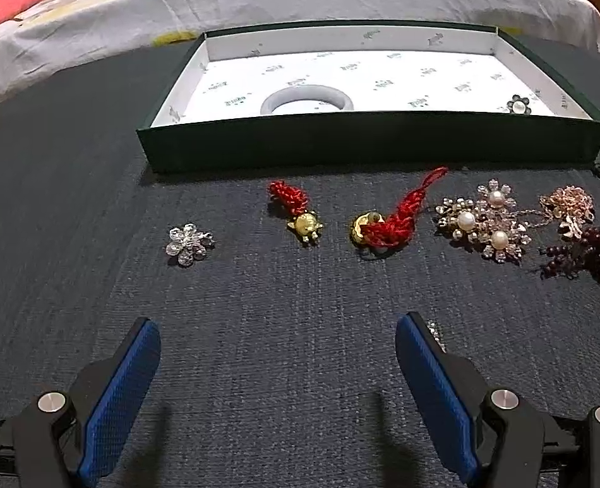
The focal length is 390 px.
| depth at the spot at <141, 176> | 24 centimetres |
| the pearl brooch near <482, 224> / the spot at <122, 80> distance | 42 centimetres |
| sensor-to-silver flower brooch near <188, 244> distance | 19 centimetres |
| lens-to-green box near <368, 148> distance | 23 centimetres |
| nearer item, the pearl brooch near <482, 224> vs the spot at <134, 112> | the pearl brooch near <482, 224> |
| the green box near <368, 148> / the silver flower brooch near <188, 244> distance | 12 centimetres |
